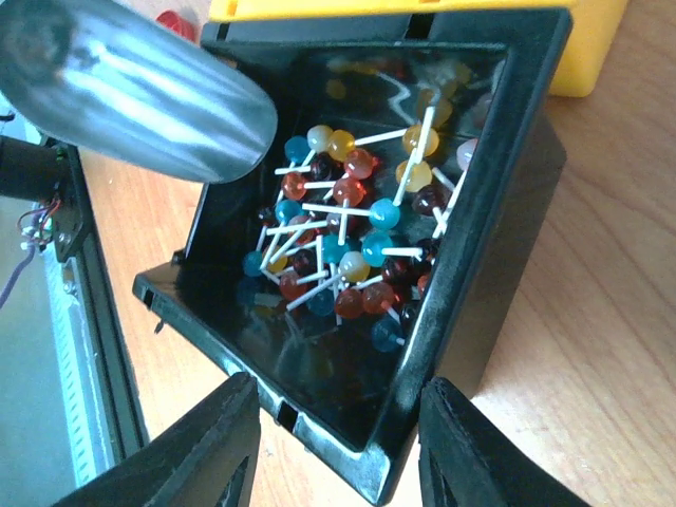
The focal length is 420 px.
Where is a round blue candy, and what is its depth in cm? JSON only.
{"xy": [376, 240], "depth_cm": 17.8}
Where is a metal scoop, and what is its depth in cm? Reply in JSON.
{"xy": [101, 78], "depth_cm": 15.4}
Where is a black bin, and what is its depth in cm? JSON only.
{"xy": [345, 396], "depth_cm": 12.6}
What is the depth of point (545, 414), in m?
0.147
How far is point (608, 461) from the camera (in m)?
0.134
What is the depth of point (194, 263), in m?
0.215
